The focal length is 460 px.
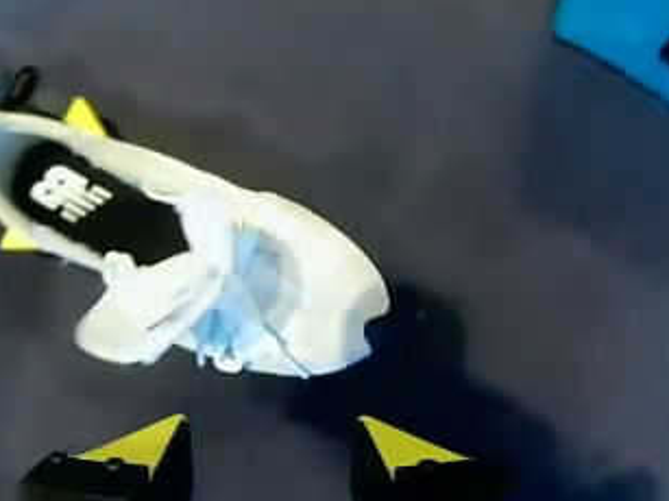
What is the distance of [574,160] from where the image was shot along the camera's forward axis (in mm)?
300

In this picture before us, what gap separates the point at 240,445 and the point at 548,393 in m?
0.214

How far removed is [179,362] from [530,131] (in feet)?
0.972

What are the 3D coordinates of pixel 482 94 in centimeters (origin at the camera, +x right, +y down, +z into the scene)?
(11.0, -11.2, 30.8)

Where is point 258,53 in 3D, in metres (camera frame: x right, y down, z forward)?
(-0.054, -0.149, 0.319)

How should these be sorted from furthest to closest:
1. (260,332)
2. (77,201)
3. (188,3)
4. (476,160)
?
(188,3)
(476,160)
(77,201)
(260,332)

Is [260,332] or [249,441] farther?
[249,441]

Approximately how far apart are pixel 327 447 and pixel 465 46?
302 mm

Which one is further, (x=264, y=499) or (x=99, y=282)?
(x=99, y=282)

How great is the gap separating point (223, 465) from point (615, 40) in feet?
1.388

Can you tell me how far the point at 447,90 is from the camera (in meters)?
0.309

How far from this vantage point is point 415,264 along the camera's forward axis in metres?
0.297

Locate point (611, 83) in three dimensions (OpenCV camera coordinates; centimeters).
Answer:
(22.8, -13.2, 30.5)

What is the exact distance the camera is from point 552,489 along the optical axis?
275 millimetres

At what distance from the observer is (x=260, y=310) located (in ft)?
0.786

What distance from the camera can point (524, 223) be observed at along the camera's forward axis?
0.297m

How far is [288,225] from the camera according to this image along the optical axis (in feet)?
0.786

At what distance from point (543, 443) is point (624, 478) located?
90mm

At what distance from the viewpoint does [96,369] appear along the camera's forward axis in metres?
0.296

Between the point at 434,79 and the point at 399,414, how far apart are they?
23.3cm

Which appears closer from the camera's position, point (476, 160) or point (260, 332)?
point (260, 332)

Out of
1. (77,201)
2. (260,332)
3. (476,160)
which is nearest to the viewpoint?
(260,332)

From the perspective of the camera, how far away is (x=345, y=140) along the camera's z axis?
1.012 ft
